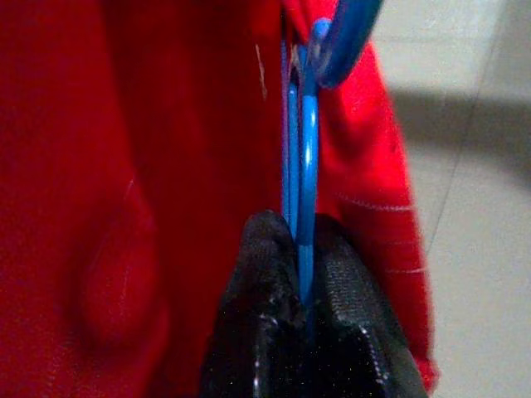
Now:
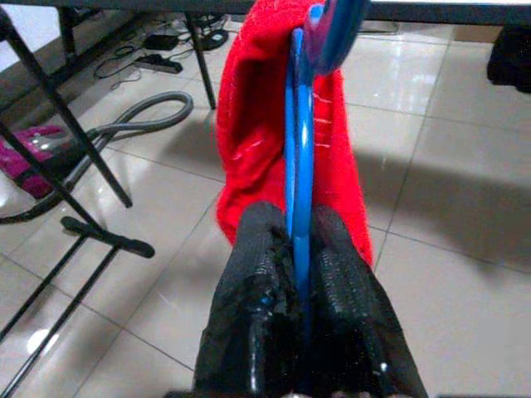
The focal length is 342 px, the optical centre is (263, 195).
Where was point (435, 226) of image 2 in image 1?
[508, 160]
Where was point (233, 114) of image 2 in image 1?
moved
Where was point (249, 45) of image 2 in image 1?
moved
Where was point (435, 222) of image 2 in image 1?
[508, 156]
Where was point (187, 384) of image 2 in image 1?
hidden
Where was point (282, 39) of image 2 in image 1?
moved
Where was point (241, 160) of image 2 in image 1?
moved
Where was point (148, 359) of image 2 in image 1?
hidden
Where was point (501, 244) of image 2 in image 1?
out of view
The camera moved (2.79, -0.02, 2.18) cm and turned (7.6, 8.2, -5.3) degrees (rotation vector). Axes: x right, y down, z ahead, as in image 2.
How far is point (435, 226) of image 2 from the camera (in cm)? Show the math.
In image 1: (508, 160)
Lens distortion: small
With the camera's turn undone = (508, 160) rotated by (-7.6, -8.2, 5.3) degrees = (440, 225)
Disparity in x = 440 - 435 = 5 px, too small to triangulate
Depth by eye ≈ 95.7 cm
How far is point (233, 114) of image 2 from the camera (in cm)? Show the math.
In image 1: it moved, so can't triangulate
Depth by eye ≈ 11.3 cm
